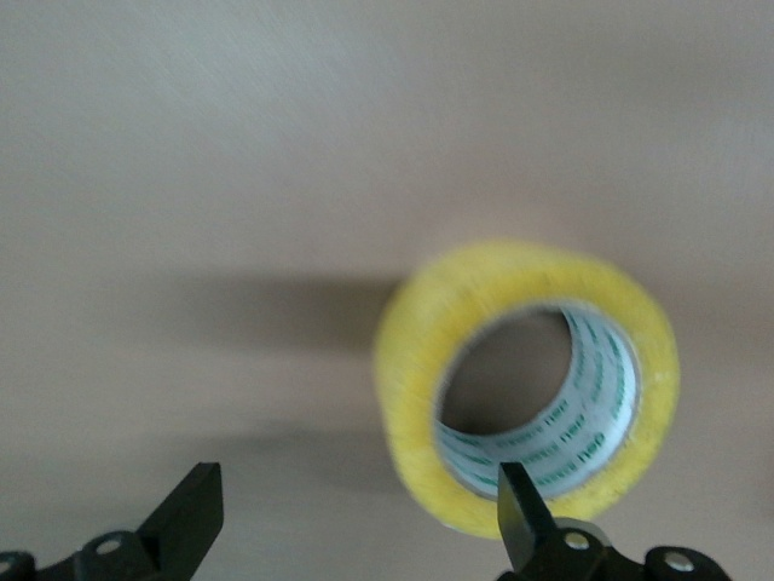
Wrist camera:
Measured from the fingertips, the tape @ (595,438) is 4 in away.
